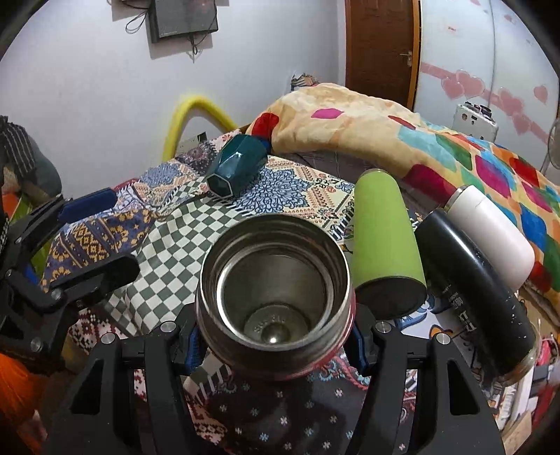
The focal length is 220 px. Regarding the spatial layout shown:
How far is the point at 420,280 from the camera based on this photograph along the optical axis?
0.12 metres

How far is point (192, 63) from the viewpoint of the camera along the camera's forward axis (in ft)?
3.01

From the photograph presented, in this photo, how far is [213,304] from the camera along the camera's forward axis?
0.08m

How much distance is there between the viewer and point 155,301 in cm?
18.9

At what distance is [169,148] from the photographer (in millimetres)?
1096

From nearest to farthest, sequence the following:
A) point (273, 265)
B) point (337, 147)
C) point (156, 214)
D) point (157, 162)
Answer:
1. point (273, 265)
2. point (156, 214)
3. point (337, 147)
4. point (157, 162)

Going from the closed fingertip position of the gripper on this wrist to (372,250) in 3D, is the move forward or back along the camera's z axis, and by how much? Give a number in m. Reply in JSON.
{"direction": "forward", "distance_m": 0.027}

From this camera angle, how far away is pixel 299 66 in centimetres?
158.4

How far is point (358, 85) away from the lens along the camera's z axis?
2.08 meters

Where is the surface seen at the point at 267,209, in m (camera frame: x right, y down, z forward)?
(-0.008, -0.030, 0.288)

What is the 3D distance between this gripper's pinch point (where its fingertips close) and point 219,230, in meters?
0.15

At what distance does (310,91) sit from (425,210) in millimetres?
593

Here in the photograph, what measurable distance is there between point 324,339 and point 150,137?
1.29 metres

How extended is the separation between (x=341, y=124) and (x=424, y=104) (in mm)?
1654

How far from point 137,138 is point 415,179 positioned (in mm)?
1250

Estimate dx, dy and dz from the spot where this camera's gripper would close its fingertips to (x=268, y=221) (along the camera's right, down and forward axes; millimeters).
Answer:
(-3, -41, -39)

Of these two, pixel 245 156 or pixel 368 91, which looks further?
pixel 368 91

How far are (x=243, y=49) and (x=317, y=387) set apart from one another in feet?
5.61

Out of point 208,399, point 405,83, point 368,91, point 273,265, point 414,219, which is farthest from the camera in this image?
point 368,91

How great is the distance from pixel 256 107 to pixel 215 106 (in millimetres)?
425

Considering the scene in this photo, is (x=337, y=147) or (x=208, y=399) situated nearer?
(x=208, y=399)

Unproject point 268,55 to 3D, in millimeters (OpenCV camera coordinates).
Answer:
(-40, -1376, 1277)

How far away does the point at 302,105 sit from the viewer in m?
0.65

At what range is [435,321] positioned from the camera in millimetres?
155

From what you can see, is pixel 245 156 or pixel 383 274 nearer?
pixel 383 274

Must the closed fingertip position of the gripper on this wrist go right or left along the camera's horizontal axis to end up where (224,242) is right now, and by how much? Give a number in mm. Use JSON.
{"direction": "left", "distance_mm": 22}

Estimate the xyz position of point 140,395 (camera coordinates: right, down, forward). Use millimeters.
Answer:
(-131, 161, 136)
